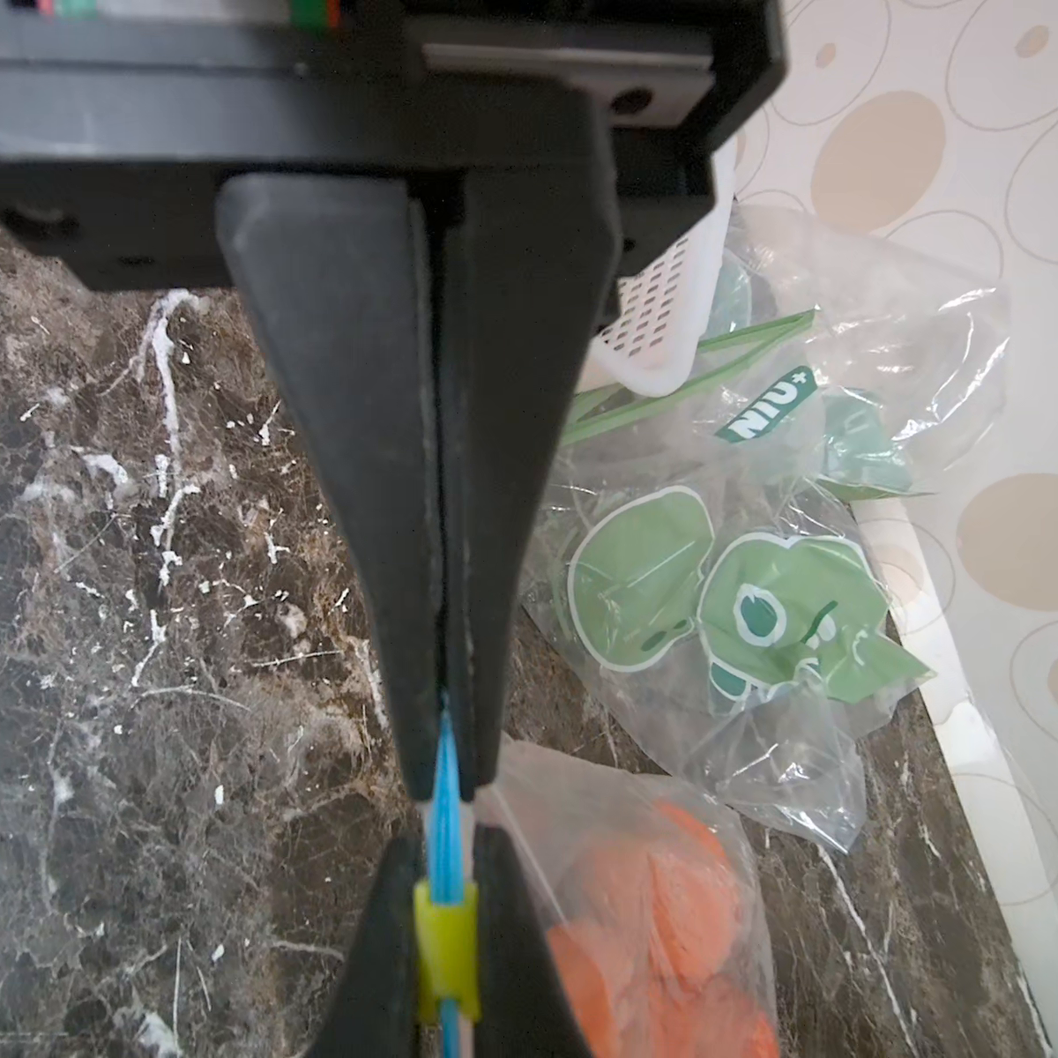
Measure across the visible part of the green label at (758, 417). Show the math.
True size ≈ 6.5 cm
Opposite edges: (730, 442), (812, 372)
Size in pixels = sqrt((812 - 730)^2 + (442 - 372)^2) = 108 px
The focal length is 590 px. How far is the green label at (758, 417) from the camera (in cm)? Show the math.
Depth = focal length * true size / size in pixels = 590 * 6.5 / 108 = 35.5 cm
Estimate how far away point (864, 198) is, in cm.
54.3
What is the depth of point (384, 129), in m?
0.06
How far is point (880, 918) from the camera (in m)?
0.42
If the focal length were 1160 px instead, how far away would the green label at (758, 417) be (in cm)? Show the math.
Depth = focal length * true size / size in pixels = 1160 * 6.5 / 108 = 69.8 cm
